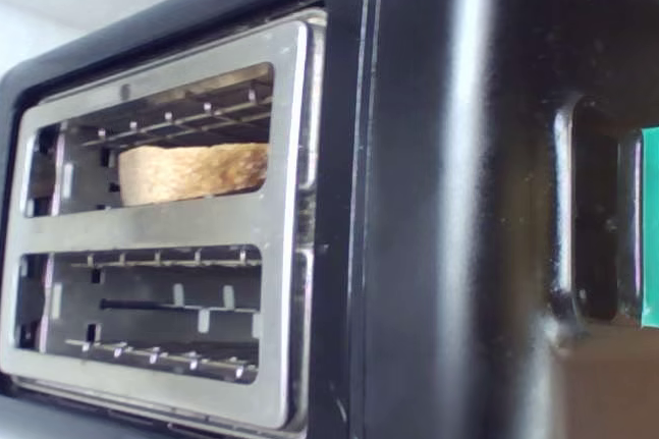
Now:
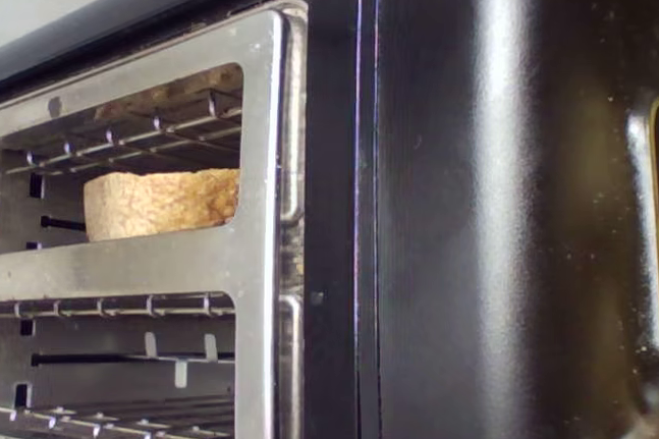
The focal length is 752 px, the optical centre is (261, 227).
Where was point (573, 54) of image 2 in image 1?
[518, 66]
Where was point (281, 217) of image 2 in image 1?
[301, 187]
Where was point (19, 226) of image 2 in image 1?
[91, 190]
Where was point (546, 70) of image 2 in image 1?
[496, 78]
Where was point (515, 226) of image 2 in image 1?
[466, 196]
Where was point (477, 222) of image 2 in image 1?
[439, 193]
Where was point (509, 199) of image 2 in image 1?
[463, 175]
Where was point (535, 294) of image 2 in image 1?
[477, 247]
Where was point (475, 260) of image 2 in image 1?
[436, 221]
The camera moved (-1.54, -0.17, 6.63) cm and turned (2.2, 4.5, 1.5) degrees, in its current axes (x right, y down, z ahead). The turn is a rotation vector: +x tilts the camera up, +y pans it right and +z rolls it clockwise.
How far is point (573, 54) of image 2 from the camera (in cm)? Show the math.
In image 1: (518, 66)
Lens distortion: small
With the camera's turn undone = (518, 66) rotated by (-2.2, -4.5, -1.5) degrees = (448, 94)
Disparity in x = 448 - 573 = -125 px
Pixels from centre = 448 - 261 = 187 px
Depth = (focal length * move right - pixels from centre * move ahead) / disparity = (752 * (-1.54) - 187 * 6.63) / (-125) = (-1158.08 - 1239.81) / (-125) = -2397.89 / (-125) = 19.2 cm
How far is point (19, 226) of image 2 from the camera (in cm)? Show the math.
In image 1: (91, 190)
Lens distortion: small
With the camera's turn undone = (91, 190) rotated by (-2.2, -4.5, -1.5) degrees = (27, 224)
Disparity in x = 27 - 19 = 8 px, too small to triangulate
Estimated depth ≈ 47.7 cm
